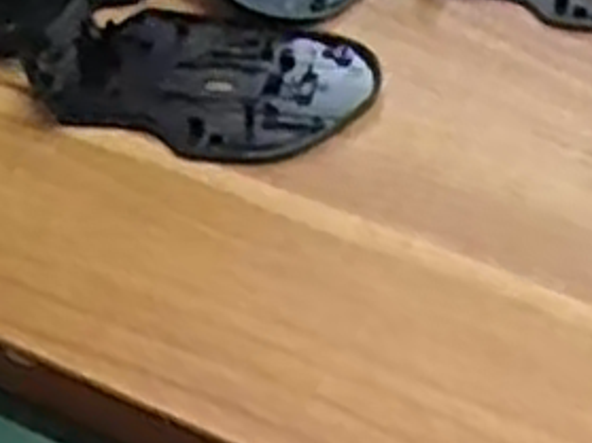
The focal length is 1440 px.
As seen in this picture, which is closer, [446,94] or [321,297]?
[321,297]

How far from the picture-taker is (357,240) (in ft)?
1.444

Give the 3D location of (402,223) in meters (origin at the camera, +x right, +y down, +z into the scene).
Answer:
(0.033, 0.001, 0.447)

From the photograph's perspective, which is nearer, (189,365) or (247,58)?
(189,365)

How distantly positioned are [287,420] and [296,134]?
11.9 centimetres

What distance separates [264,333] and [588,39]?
0.585 ft

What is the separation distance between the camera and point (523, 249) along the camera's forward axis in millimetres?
435

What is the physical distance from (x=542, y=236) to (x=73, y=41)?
18.4cm

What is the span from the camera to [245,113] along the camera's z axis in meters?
0.485

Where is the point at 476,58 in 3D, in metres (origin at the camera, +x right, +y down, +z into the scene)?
(0.064, -0.058, 0.507)

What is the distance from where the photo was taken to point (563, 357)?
40.0cm

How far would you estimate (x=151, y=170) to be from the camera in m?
0.472

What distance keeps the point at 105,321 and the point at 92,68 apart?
0.116 m

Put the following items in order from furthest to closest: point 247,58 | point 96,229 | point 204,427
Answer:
point 247,58, point 96,229, point 204,427

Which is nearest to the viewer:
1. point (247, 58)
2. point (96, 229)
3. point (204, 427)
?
point (204, 427)

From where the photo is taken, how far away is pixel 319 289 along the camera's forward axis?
1.402ft

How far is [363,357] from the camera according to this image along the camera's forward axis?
40.5 cm

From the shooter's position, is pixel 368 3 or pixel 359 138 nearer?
pixel 359 138

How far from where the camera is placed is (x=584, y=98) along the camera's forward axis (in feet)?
1.583

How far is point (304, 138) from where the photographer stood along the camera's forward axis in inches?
18.75

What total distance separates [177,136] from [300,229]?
2.38 inches

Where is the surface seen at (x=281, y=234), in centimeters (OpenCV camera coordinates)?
(-0.4, 0.4, 44.6)
